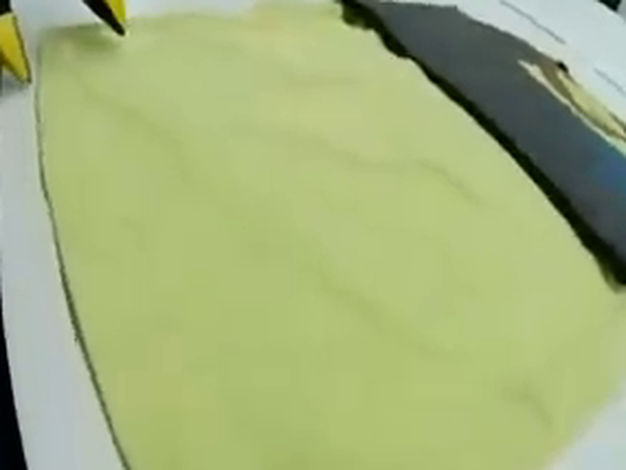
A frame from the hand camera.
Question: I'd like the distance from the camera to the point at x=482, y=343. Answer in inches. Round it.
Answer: About 6 in.

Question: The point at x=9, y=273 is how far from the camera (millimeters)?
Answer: Depth: 146 mm.

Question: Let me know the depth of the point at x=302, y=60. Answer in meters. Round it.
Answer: It's 0.28 m away.

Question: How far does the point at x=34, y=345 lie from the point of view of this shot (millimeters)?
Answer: I'd say 129 mm.

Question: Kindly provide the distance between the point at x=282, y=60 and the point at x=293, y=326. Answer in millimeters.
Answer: The distance is about 190 mm.

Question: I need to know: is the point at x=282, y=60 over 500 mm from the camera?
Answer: No

